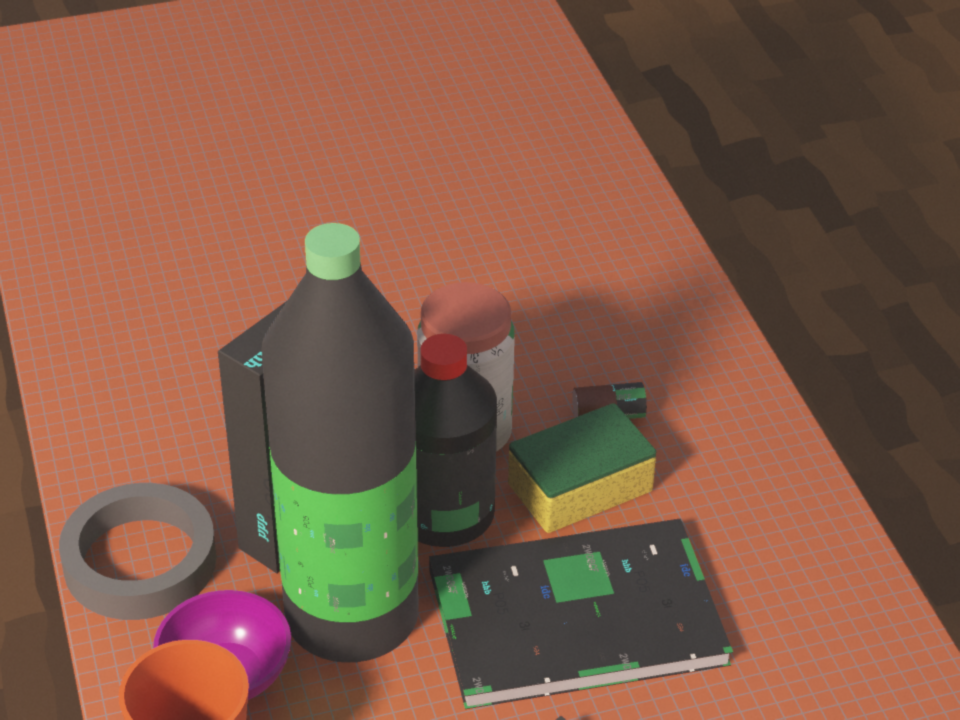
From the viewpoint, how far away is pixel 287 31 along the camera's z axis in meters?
1.799

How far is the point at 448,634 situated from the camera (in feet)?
4.173

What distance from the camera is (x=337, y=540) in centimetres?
117.7

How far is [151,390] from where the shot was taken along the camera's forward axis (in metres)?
1.441

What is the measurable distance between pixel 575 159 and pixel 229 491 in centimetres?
46.7

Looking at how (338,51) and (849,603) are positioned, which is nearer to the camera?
(849,603)

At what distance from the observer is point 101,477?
1.375 m

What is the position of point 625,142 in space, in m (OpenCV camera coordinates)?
(0.124, -0.186, 1.676)

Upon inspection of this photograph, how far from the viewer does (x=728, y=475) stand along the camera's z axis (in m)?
1.383

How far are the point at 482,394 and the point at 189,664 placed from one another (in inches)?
10.36

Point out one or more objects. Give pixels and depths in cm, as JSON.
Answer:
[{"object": "bottle", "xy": [343, 456], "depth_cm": 113.0}, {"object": "battery", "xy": [611, 394], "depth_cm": 140.6}]

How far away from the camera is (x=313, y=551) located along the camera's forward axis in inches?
46.83

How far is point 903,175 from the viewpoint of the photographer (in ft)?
9.333

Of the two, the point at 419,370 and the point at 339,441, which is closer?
the point at 339,441

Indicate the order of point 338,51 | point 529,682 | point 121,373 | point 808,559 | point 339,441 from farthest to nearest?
point 338,51 > point 121,373 > point 808,559 > point 529,682 > point 339,441

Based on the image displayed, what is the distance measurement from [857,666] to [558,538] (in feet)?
0.699

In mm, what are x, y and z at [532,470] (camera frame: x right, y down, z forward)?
(36, 75, 1328)

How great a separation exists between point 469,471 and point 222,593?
178 mm
